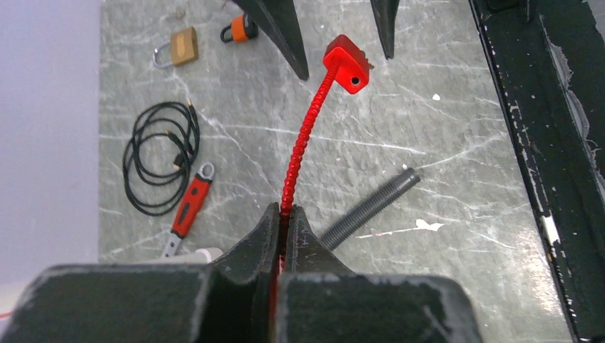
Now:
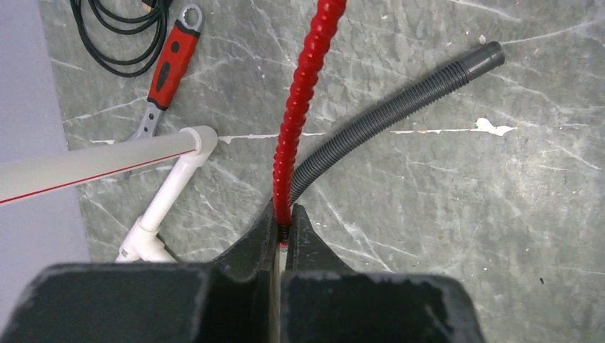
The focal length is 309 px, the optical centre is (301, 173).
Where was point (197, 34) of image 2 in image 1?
[210, 181]
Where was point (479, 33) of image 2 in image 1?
[402, 163]
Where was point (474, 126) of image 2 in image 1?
[415, 225]
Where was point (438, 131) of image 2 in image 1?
[390, 233]
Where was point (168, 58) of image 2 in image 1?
[189, 199]
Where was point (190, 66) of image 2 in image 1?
[204, 204]
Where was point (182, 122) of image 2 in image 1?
[197, 247]
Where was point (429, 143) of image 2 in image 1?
[385, 242]
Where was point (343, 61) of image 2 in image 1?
[314, 190]
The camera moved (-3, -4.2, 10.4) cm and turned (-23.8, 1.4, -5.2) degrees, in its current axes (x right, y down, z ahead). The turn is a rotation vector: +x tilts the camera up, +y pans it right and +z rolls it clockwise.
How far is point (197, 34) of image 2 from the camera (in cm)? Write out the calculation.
Match in image 1: (210, 181)
Lens distortion: small
Without the rotation = (210, 181) rotated by (23.8, -1.4, 5.2) degrees = (199, 36)
Shift in x = 199 - 197 = 2 px, too small to triangulate
Depth by eye: about 36.8 cm
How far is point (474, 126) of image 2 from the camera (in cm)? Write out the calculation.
Match in image 1: (415, 225)
Lens distortion: small
Without the rotation = (415, 225) rotated by (23.8, -1.4, 5.2) degrees = (408, 105)
Shift in x = 408 - 474 = -66 px
Pixels from centre = 408 - 301 = 107 px
Depth = (focal length * move right - pixels from centre * move ahead) / shift = (309 * (-3) - 107 * 10.4) / (-66) = (-927 - 1112.8) / (-66) = -2039.8 / (-66) = 30.9 cm
